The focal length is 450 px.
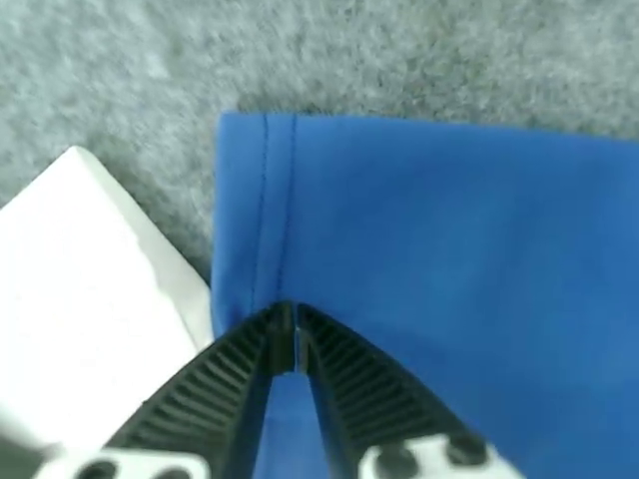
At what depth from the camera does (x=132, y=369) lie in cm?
11.8

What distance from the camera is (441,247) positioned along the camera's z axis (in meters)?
0.121

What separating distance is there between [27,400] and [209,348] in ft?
0.188

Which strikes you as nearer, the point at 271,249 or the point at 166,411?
the point at 166,411

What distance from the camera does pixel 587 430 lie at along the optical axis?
131 mm

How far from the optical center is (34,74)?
11.7cm

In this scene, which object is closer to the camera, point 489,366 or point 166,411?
point 166,411

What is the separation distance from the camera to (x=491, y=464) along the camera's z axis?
7.2cm

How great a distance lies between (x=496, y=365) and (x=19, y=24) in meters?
0.156

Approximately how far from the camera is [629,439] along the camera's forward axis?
0.131m

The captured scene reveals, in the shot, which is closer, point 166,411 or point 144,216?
point 166,411

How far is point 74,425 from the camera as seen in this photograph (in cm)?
12.2

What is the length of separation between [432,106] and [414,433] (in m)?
0.082

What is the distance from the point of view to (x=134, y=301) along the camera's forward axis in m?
0.115

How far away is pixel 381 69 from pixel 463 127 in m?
0.026

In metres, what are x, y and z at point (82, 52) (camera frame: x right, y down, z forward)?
(-0.061, -0.048, 0.116)

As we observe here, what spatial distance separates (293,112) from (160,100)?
3.5 centimetres

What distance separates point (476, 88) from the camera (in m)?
0.120

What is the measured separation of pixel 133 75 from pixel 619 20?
0.420ft

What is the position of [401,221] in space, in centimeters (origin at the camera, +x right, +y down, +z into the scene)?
(2.2, -0.5, 11.9)

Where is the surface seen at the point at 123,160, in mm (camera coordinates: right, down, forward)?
(-52, -22, 122)
